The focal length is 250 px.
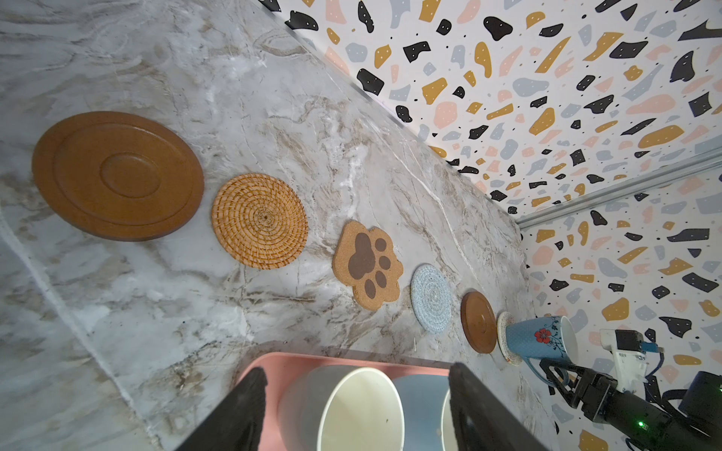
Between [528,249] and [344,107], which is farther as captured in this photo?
[528,249]

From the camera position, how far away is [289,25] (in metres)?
0.433

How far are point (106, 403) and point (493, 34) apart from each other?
635 mm

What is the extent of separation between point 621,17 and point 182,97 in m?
0.622

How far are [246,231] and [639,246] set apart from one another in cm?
88.9

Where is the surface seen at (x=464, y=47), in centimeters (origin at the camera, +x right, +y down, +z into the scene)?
(18.8, -30.7, 44.0)

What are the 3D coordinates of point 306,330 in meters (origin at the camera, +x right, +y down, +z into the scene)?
(-0.057, 0.098, 0.287)

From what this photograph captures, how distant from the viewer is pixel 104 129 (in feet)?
0.710

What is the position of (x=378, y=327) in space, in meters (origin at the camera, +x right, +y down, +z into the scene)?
(0.030, 0.117, 0.350)

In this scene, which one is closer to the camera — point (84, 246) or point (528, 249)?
point (84, 246)

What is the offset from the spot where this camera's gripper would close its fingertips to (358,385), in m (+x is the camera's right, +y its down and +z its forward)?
(0.003, 0.073, 0.133)

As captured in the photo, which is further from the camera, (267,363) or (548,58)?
(548,58)

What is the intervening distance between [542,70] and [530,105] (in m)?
0.067

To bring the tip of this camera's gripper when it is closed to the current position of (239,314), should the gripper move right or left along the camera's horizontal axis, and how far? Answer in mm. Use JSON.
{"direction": "left", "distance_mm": 115}

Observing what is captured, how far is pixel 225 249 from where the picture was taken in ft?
0.841

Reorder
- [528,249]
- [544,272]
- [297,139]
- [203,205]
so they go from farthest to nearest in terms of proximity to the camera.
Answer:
1. [528,249]
2. [544,272]
3. [297,139]
4. [203,205]

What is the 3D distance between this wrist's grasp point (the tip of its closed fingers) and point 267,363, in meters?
0.185

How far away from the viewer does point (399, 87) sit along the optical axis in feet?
1.668

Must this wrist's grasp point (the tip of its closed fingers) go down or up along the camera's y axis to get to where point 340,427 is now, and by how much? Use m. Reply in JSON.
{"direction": "down", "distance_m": 0.124}

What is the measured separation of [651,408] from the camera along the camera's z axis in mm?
366

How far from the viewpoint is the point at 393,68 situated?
48.0 centimetres

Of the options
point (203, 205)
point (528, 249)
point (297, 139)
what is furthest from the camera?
point (528, 249)

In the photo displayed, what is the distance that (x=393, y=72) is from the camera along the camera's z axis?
1.591 feet

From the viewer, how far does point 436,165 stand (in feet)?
1.890

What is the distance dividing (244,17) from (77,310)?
382 millimetres

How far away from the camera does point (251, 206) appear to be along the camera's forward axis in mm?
281

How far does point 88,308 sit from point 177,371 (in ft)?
0.257
